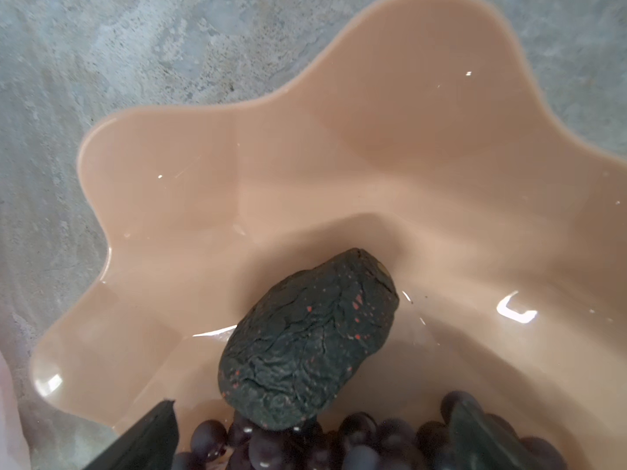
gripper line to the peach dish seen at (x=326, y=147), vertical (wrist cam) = up: 7.2 cm
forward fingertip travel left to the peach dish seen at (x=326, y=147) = 4.6 cm
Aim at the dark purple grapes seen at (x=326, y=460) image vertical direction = down
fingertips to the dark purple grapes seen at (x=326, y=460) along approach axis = 1.6 cm
